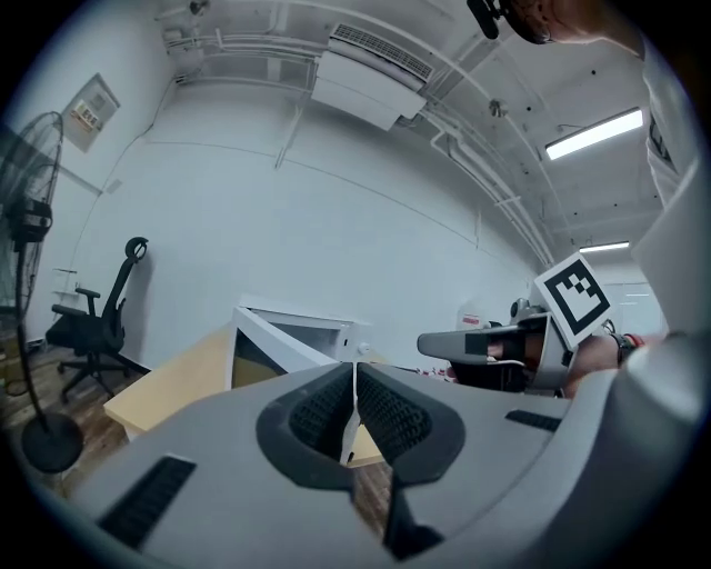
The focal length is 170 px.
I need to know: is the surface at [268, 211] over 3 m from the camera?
No.
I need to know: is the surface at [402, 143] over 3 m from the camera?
No.
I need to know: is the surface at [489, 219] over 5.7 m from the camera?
No.
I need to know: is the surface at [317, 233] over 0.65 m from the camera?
Yes.
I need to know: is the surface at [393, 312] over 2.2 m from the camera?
No.
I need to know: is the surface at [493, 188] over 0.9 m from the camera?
Yes.
